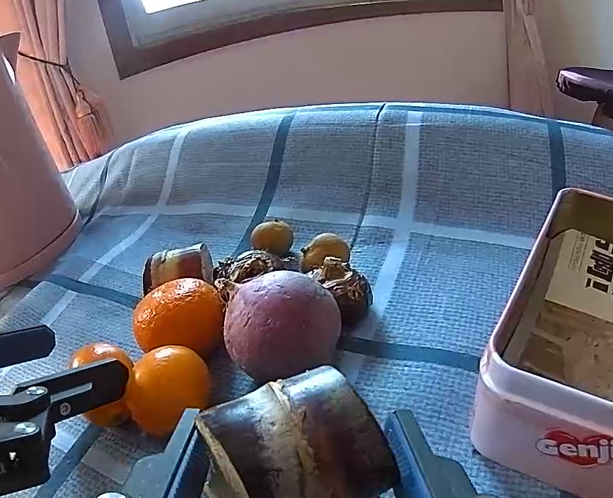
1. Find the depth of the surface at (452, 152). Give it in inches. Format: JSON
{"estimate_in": 11.3}
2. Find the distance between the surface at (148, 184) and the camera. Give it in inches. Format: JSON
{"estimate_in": 15.1}
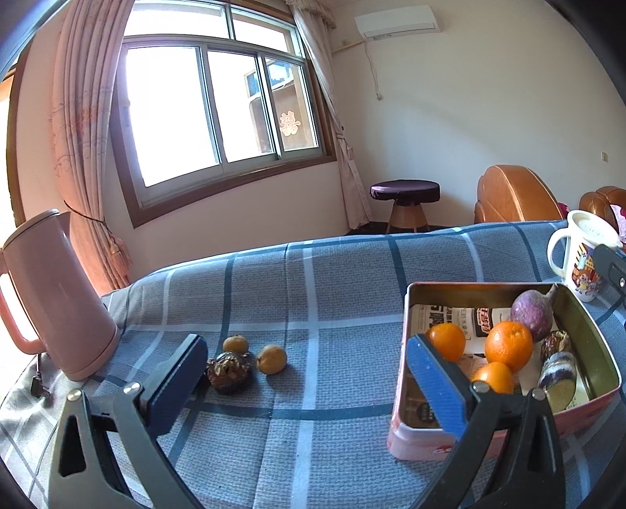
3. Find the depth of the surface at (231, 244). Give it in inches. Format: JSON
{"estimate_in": 51.7}
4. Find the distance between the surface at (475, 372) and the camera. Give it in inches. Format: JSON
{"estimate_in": 5.9}
